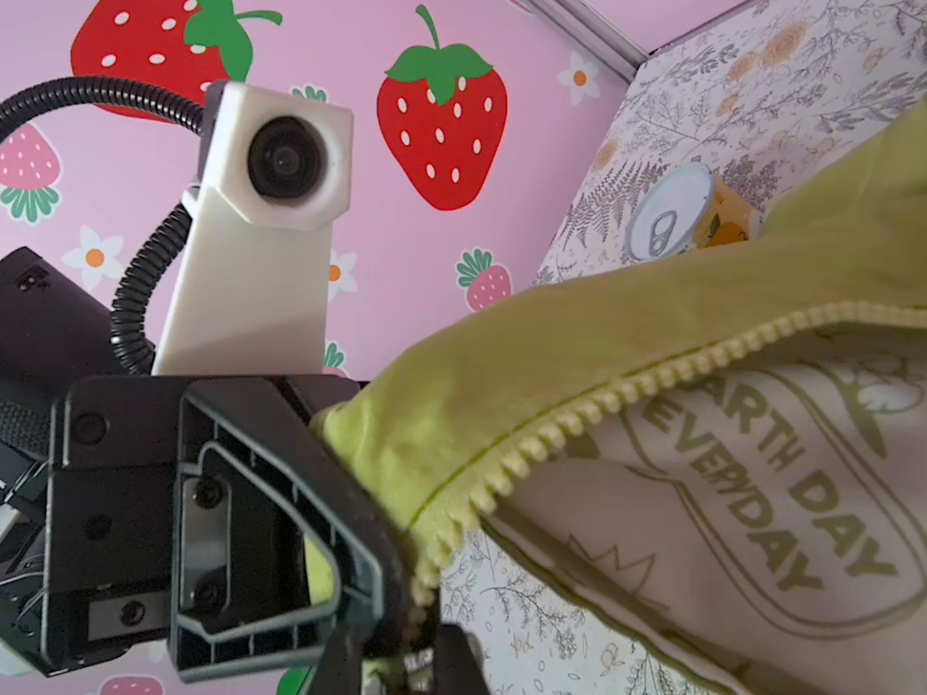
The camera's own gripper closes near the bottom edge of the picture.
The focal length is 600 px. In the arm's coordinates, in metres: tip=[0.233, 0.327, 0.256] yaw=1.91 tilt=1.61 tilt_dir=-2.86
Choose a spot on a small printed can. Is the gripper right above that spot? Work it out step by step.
Small printed can: pixel (691, 212)
Spot straight below the gripper: (392, 664)
Gap right in the image ≈ 0.104 m
Gap up in the image ≈ 0.325 m
Image right, in the arm's axes = (cos(yaw), sin(yaw)) = (cos(1.91), sin(1.91)) = (-0.333, 0.943)
Image up, in the arm's axes = (-sin(yaw), cos(yaw)) = (-0.943, -0.333)
Move = gap right × image right + gap up × image up = 0.104 × (-0.333, 0.943) + 0.325 × (-0.943, -0.333) = (-0.341, -0.010) m
New position = tip + move = (0.233, 0.327) + (-0.341, -0.010) = (-0.108, 0.317) m
Length of the move = √((-0.341)² + (-0.010)²) = 0.341 m
Lined up (within 0.02 m)? 0.341 ≥ 0.02, so no
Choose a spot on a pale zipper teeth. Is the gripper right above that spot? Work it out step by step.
Pale zipper teeth: pixel (583, 413)
Spot straight below the gripper: (392, 664)
Gap right in the image ≈ 0.045 m
Gap up in the image ≈ 0.015 m
Image right, in the arm's axes = (cos(yaw), sin(yaw)) = (cos(1.91), sin(1.91)) = (-0.333, 0.943)
Image up, in the arm's axes = (-sin(yaw), cos(yaw)) = (-0.943, -0.333)
Move = gap right × image right + gap up × image up = 0.045 × (-0.333, 0.943) + 0.015 × (-0.943, -0.333) = (-0.029, 0.037) m
New position = tip + move = (0.233, 0.327) + (-0.029, 0.037) = (0.204, 0.364) m
Length of the move = √((-0.029)² + 0.037²) = 0.047 m
Lined up (within 0.02 m)? 0.047 ≥ 0.02, so no
